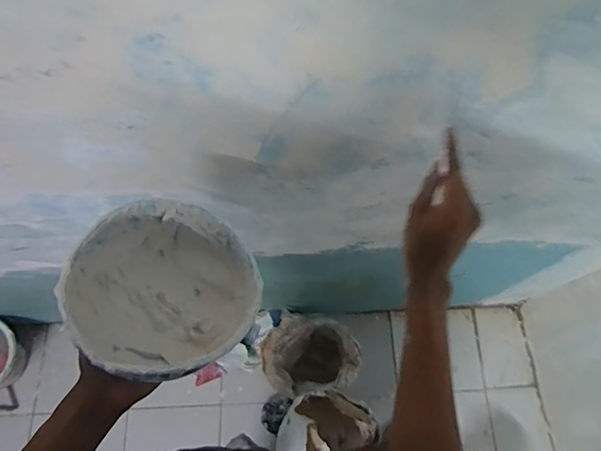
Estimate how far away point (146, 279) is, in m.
0.442
